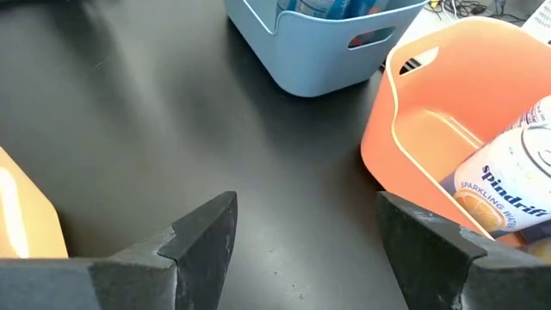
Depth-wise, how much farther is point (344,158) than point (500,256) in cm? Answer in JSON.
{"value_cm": 25.7}
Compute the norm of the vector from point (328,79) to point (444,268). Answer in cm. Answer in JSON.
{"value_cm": 28.8}
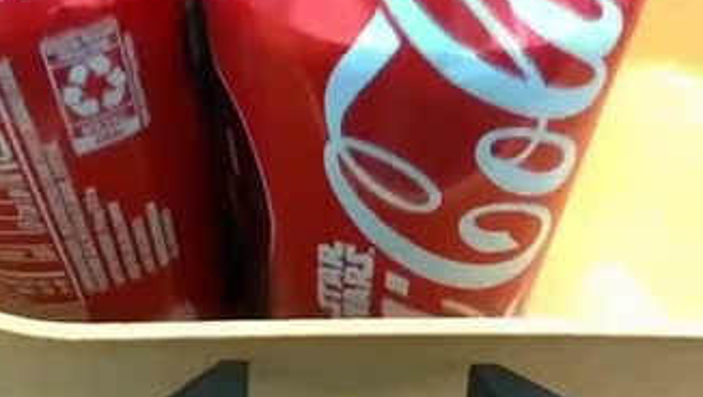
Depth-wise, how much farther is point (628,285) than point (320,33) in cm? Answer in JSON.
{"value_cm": 11.6}
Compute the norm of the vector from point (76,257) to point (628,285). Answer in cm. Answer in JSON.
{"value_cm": 15.5}
